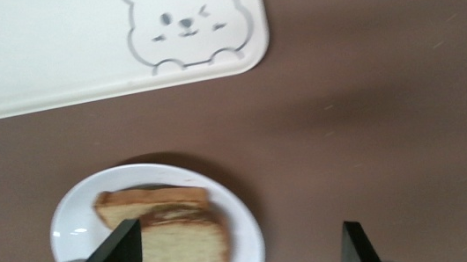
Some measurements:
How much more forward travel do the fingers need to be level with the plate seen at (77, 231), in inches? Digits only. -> 7.7
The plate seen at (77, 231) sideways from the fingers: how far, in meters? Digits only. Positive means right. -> -0.193
